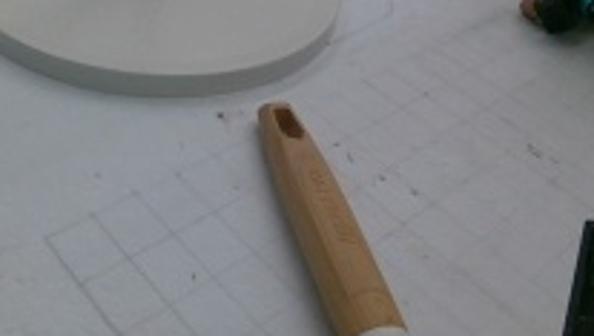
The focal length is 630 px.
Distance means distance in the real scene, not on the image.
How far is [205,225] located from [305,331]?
5.5 centimetres

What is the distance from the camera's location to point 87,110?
0.263 m

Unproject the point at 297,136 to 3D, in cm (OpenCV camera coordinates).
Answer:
(-0.1, -1.3, 26.1)

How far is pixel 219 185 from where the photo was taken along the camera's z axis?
9.78 inches

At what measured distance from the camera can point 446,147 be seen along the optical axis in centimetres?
29.6

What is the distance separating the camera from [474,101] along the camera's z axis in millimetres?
327

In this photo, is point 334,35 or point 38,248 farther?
point 334,35

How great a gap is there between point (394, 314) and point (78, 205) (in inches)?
4.69

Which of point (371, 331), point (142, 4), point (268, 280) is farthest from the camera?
point (142, 4)

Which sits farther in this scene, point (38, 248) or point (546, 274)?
point (546, 274)

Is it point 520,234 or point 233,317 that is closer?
point 233,317

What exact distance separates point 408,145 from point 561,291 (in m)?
0.087

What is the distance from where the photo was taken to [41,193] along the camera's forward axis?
22.5 centimetres

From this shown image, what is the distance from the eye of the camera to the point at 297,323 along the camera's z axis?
0.210m

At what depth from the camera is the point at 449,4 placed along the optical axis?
397mm

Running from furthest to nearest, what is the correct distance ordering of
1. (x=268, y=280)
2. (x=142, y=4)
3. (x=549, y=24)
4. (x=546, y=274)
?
(x=549, y=24), (x=142, y=4), (x=546, y=274), (x=268, y=280)

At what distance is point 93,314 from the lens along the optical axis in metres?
0.194

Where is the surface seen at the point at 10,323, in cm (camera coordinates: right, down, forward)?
(-9.1, 4.9, 18.5)

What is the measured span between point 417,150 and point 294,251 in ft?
0.289

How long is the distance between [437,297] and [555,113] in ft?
0.487

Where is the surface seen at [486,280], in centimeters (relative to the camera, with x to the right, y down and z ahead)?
(7.0, 4.2, 24.3)

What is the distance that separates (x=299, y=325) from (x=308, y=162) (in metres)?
0.066

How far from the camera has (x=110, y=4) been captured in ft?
1.005
